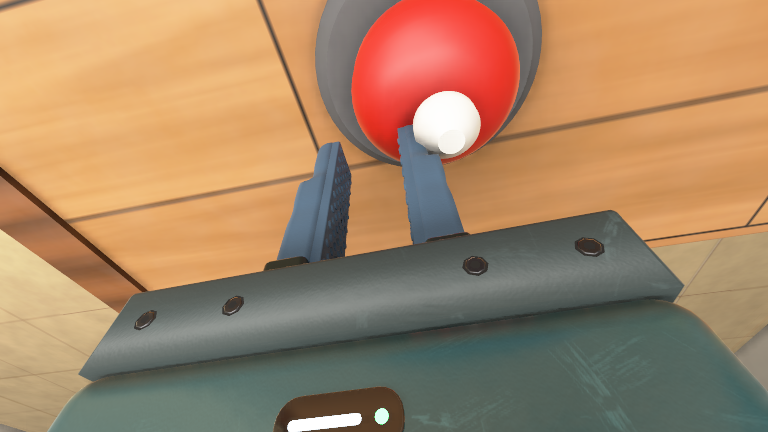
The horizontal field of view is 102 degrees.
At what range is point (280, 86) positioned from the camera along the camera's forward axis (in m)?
0.187

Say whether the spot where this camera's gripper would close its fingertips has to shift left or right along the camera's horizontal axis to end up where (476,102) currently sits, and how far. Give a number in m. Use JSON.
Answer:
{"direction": "right", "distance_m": 0.046}

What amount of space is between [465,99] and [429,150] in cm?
2.3

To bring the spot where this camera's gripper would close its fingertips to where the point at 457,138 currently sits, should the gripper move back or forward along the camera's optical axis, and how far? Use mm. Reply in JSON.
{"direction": "back", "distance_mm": 34}

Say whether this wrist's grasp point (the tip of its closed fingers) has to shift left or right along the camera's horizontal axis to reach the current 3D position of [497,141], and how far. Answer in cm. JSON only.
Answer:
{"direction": "right", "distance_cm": 8.2}

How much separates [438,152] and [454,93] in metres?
0.022

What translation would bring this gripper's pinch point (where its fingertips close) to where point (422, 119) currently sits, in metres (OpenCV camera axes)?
(0.020, -0.007, -0.030)

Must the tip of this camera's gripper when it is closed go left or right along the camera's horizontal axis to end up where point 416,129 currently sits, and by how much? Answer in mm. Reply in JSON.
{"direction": "right", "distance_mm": 18}

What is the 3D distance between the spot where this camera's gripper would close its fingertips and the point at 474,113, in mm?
51

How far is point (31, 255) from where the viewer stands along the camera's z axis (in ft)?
4.652

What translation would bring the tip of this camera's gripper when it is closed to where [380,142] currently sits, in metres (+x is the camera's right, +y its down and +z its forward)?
(0.003, -0.007, 0.009)

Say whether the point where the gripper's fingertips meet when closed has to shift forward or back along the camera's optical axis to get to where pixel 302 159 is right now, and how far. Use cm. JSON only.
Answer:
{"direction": "forward", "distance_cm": 7.0}

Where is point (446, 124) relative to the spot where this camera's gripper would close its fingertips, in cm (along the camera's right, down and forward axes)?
(2.8, -0.3, -3.6)

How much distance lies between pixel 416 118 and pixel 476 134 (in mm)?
25

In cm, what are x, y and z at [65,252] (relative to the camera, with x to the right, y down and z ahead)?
(-27.6, 3.2, 27.2)

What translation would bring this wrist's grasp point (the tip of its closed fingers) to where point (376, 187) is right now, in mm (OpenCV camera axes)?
(-1, 9, 87)

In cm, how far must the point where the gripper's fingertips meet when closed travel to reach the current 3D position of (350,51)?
5.8

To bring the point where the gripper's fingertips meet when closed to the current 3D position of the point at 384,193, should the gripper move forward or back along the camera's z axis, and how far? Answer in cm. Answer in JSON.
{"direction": "forward", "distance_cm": 9.1}

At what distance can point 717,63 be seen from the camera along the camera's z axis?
182mm

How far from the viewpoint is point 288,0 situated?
0.159 m
